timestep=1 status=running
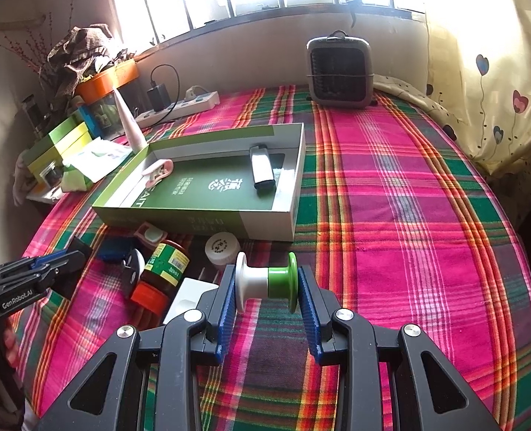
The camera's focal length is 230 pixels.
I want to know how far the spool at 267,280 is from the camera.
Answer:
11.1 cm
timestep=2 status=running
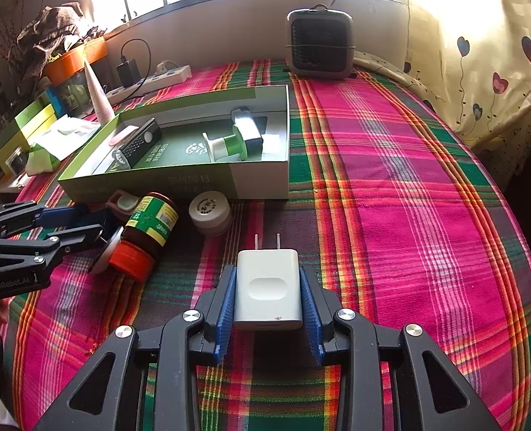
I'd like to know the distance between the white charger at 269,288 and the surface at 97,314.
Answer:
12.6 cm
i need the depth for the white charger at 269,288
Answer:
10.7 cm
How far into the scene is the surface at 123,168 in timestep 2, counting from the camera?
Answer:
21.8 cm
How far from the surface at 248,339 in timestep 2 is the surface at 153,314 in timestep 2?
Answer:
6.1 cm
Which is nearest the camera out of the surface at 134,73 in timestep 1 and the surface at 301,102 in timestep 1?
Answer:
the surface at 301,102 in timestep 1
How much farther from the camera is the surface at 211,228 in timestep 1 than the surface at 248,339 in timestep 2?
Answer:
8.5 cm
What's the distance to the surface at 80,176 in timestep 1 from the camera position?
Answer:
31.9 cm
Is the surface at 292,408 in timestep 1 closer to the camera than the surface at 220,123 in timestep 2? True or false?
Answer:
true
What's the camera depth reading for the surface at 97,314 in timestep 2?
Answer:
11.8 cm
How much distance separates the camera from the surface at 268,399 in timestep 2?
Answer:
8.6 cm
